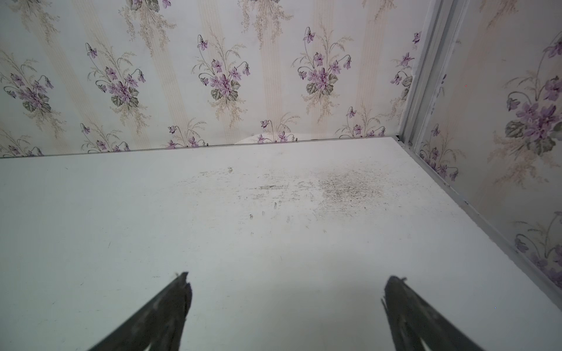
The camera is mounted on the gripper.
Operator: Distance of the spot at pixel (385, 253) from the lens? A rough figure will do.
Robot: 24 cm.
Operator: How far back from the lens is the spot at pixel (308, 311)? A rough figure will do.
Robot: 19 cm.
Operator: If you stretched a string from the spot at pixel (376, 24) straight to the spot at pixel (512, 103), how long would it be? A rough figure will do.
Robot: 25 cm.
Operator: How far into the scene is the spot at pixel (376, 24), counting from the camera? A rough figure will do.
Robot: 38 cm.
Operator: I'd like the distance from the camera to the spot at pixel (457, 325). A rough figure will do.
Robot: 18 cm.
Operator: Distance between the spot at pixel (457, 325) and the spot at pixel (63, 78) please
A rough figure will do.
Robot: 76 cm.
